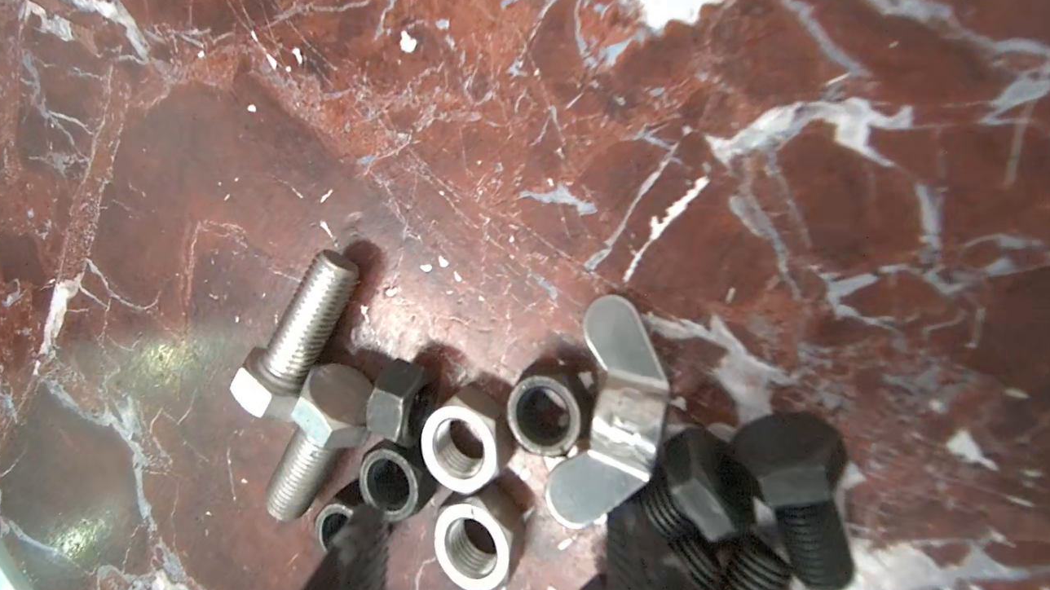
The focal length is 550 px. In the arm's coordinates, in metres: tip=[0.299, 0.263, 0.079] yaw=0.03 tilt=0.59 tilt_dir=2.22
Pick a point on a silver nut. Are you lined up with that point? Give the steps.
Silver nut: at (471, 544)
Going straight down, the gripper lands at: (568, 425)
Offset right in the image ≈ -0.031 m
Offset up in the image ≈ -0.041 m
Image right, in the arm's axes = (cos(yaw), sin(yaw)) = (cos(0.03), sin(0.03)) = (1.000, 0.030)
Image up, in the arm's axes = (-sin(yaw), cos(yaw)) = (-0.030, 1.000)
Move = offset right × image right + offset up × image up = -0.031 × (1.000, 0.030) + (-0.041) × (-0.030, 1.000) = (-0.030, -0.042) m
Goal = tip + move = (0.299, 0.263) + (-0.030, -0.042) = (0.269, 0.221) m
Distance to move = √((-0.030)² + (-0.042)²) = 0.052 m
Lined up (within 0.02 m)? 0.052 ≥ 0.02, so no
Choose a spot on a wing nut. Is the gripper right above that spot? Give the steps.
Wing nut: at (618, 402)
Going straight down, the gripper lands at: (568, 425)
Offset right in the image ≈ 0.013 m
Offset up in the image ≈ 0.008 m
Image right, in the arm's axes = (cos(yaw), sin(yaw)) = (cos(0.03), sin(0.03)) = (1.000, 0.030)
Image up, in the arm's axes = (-sin(yaw), cos(yaw)) = (-0.030, 1.000)
Move = offset right × image right + offset up × image up = 0.013 × (1.000, 0.030) + 0.008 × (-0.030, 1.000) = (0.013, 0.008) m
Goal = tip + move = (0.299, 0.263) + (0.013, 0.008) = (0.312, 0.271) m
Distance to move = √(0.013² + 0.008²) = 0.015 m
Lined up (within 0.02 m)? 0.015 < 0.02, so yes
